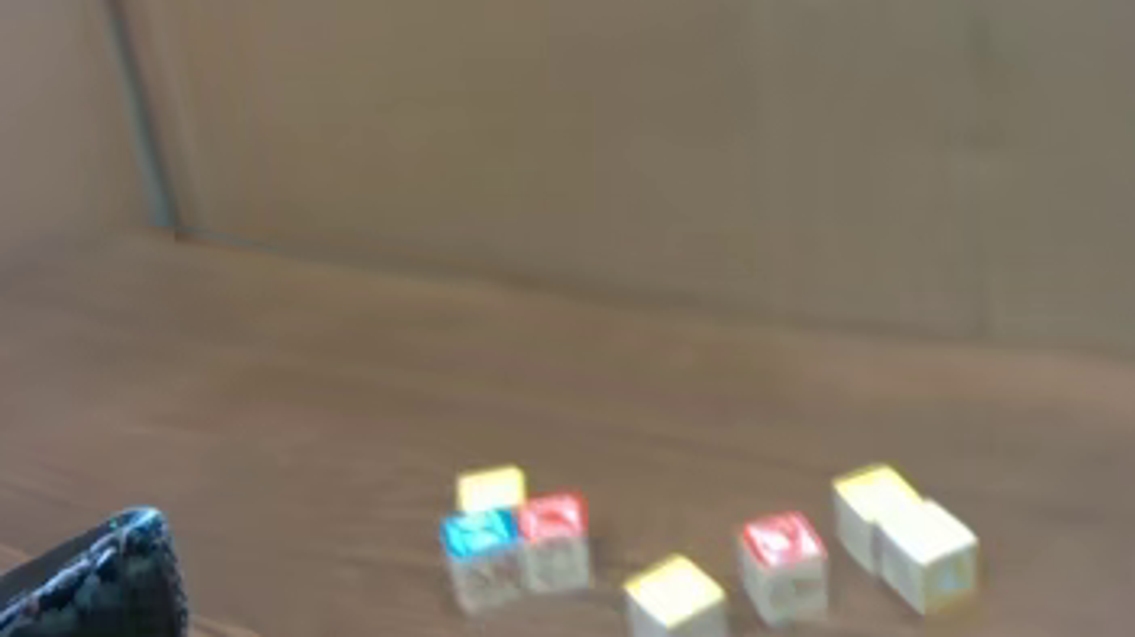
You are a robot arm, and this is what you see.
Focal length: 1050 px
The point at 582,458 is 0.0 centimetres above the tabletop.
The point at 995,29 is 20.1 centimetres above the tabletop.
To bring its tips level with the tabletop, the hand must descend 25.9 centimetres.
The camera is 32.1 centimetres above the tabletop.
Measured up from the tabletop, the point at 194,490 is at 0.0 centimetres.
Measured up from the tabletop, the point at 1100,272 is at 5.5 centimetres.
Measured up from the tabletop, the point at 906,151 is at 12.5 centimetres.
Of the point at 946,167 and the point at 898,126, the point at 898,126 is higher.
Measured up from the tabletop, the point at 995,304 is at 2.6 centimetres.
